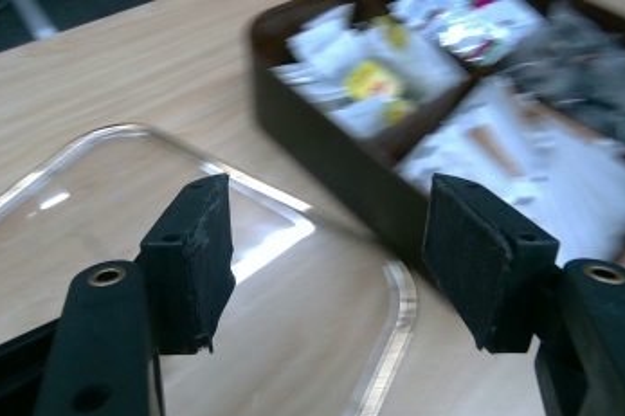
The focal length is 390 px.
Operator: What gripper opening do I need for the yellow-tagged tea bag at pixel (370, 81)?
Robot: 3.3 centimeters
Operator: what is distance of the yellow-tagged tea bag at pixel (370, 81) to the camera
Robot: 25.5 centimeters
